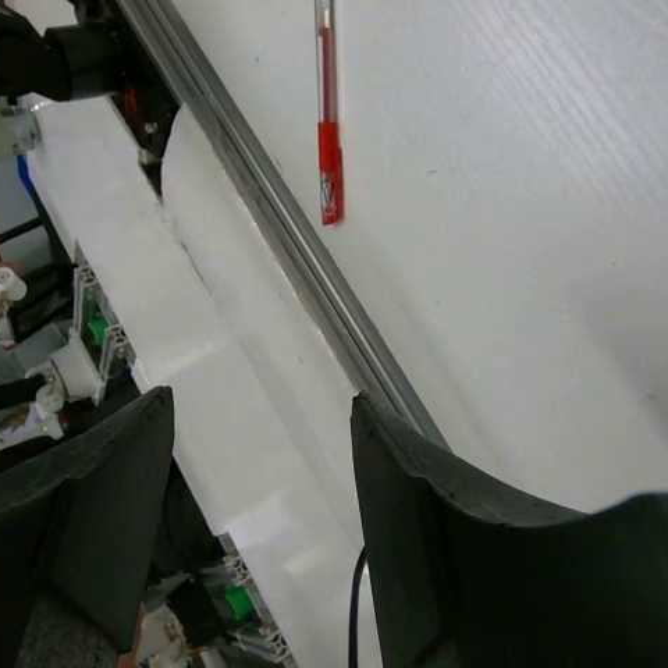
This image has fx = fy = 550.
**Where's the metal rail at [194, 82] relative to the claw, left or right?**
left

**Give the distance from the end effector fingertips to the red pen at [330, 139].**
229 mm

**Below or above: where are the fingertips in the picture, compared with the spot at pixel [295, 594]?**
above

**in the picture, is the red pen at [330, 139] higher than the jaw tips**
yes

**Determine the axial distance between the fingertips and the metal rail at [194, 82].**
363 mm

